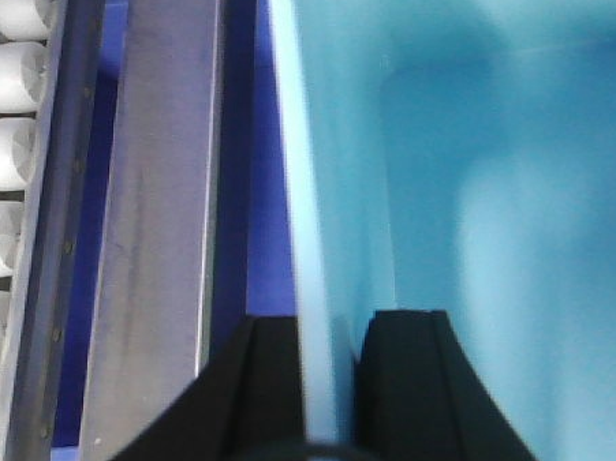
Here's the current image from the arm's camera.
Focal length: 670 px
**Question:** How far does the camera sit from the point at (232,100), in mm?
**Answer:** 245 mm

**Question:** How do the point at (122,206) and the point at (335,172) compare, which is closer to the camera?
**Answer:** the point at (335,172)

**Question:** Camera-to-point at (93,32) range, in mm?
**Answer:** 314 mm

